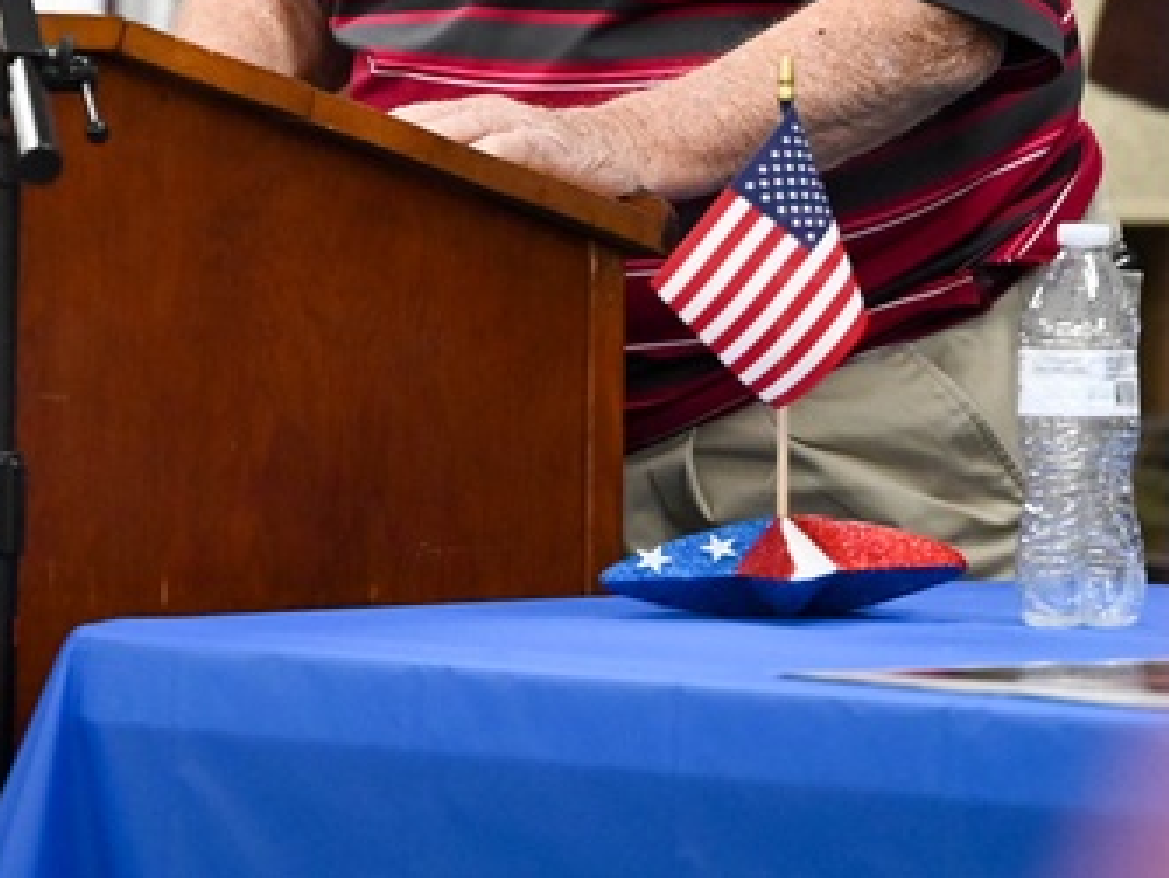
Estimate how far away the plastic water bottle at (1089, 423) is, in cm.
462.8
